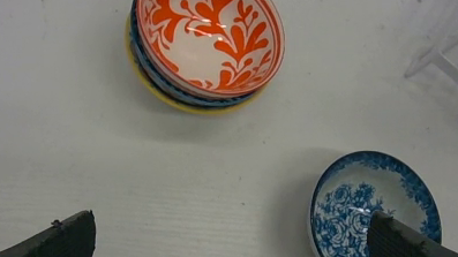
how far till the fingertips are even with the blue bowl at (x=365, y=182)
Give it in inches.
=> 6.9
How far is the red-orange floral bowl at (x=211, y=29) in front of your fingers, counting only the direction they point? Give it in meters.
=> 0.259
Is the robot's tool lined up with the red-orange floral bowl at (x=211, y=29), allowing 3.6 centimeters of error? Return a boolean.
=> false
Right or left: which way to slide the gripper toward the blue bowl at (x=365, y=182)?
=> right
